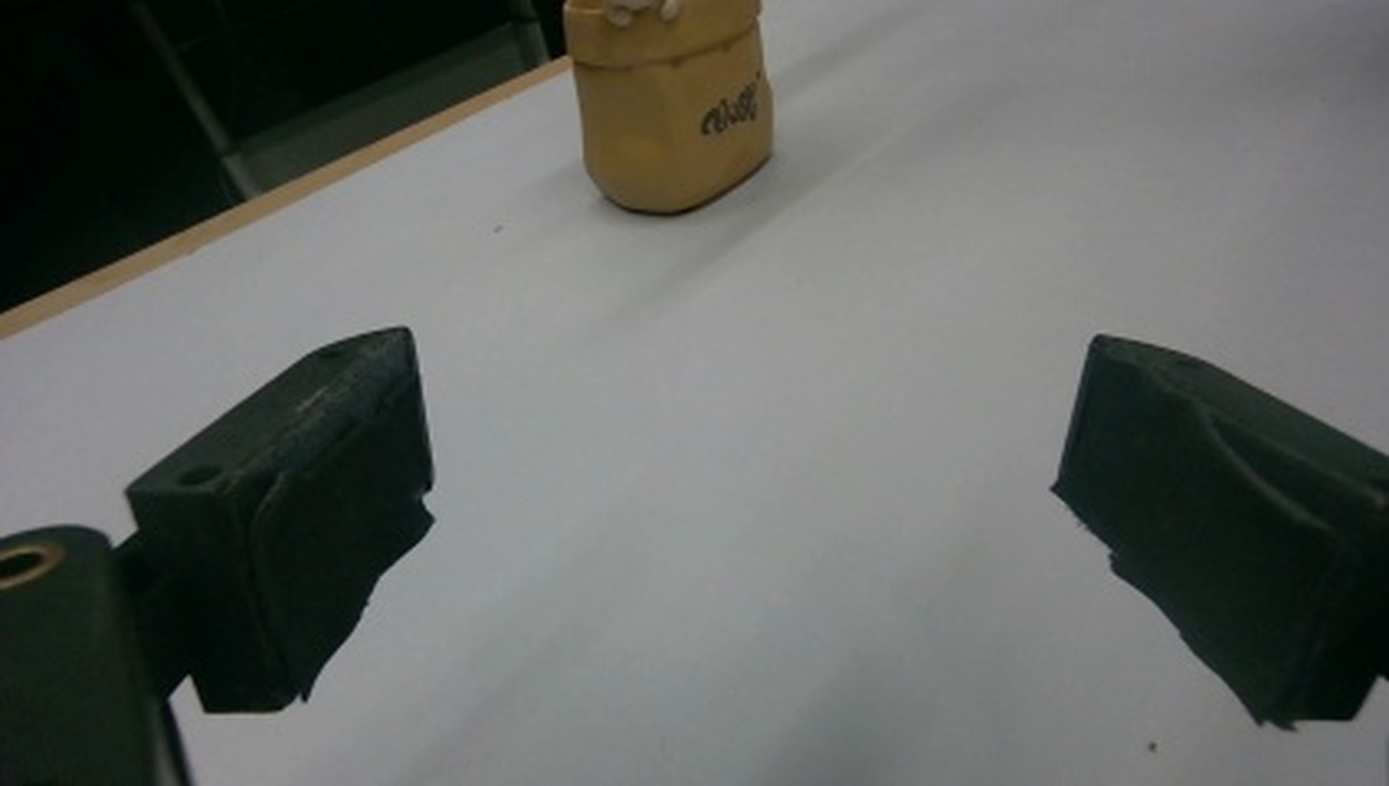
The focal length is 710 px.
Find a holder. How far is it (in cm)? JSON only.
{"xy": [673, 99], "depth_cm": 26.3}
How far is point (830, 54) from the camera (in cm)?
40.6
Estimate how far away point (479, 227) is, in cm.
32.0
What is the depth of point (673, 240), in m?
0.280
